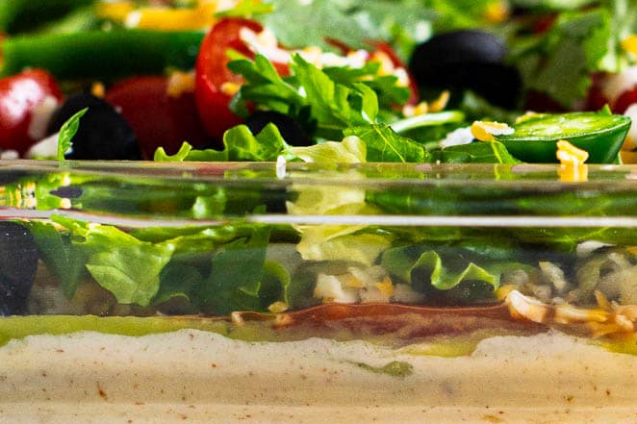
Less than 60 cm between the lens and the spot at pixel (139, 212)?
yes
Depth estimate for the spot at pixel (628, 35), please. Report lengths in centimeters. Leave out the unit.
41.6
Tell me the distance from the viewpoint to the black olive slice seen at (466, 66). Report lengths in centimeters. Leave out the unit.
40.9
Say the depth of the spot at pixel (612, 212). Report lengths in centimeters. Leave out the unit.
32.4
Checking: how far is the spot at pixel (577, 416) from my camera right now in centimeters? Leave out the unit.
33.1
